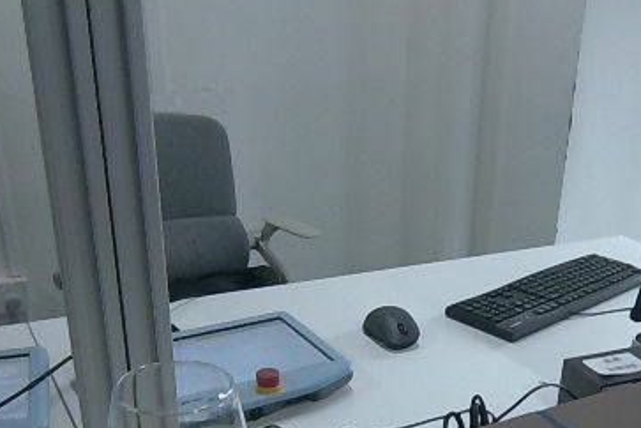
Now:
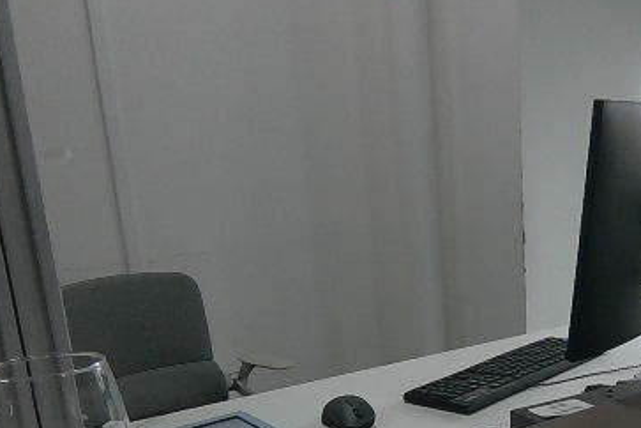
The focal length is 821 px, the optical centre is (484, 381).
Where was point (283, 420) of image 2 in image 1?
[324, 323]
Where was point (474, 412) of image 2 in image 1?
[517, 340]
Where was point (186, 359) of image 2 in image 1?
[209, 212]
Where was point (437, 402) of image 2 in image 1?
[480, 322]
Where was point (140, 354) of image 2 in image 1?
[162, 202]
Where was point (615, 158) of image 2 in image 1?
out of view
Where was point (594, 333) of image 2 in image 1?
out of view
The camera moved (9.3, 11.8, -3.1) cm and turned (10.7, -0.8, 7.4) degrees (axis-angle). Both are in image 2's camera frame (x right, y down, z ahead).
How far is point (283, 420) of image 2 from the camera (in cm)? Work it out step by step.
Match in image 1: (324, 323)
Lens distortion: small
Corrected for the turn = (324, 323) rotated by (-10.7, 0.8, -7.4) degrees = (339, 497)
Disparity in y = 497 - 420 = 77 px
Pixels from centre = 497 - 381 = 116 px
Depth = (focal length * move down - pixels from centre * move ahead) / disparity = (821 * 11.8 - 116 * (-3.1)) / 77 = (9687.8 - (-359.6)) / 77 = 10047.4 / 77 = 130.5 cm
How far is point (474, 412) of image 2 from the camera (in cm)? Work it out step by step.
Match in image 1: (517, 340)
Lens distortion: small
Corrected for the turn = (517, 340) rotated by (-10.7, 0.8, -7.4) degrees = (533, 489)
Disparity in y = 489 - 412 = 77 px
Pixels from centre = 489 - 381 = 108 px
Depth = (focal length * move down - pixels from centre * move ahead) / disparity = (821 * 11.8 - 108 * (-3.1)) / 77 = (9687.8 - (-334.8)) / 77 = 10022.6 / 77 = 130.2 cm
